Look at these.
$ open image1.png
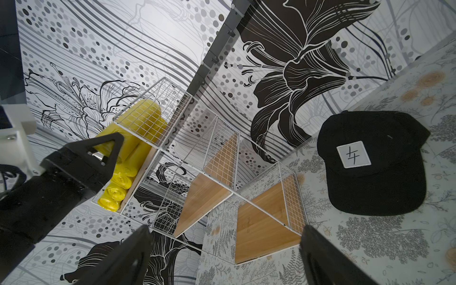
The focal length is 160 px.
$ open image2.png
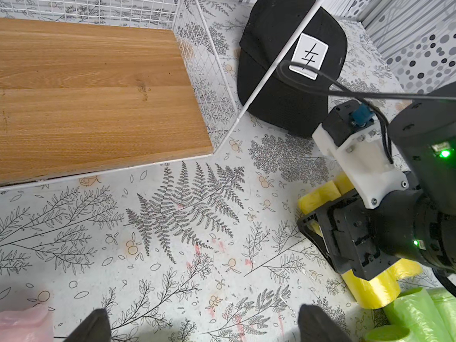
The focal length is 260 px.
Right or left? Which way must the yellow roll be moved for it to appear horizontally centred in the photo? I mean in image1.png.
right
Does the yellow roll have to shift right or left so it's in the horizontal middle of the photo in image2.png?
left
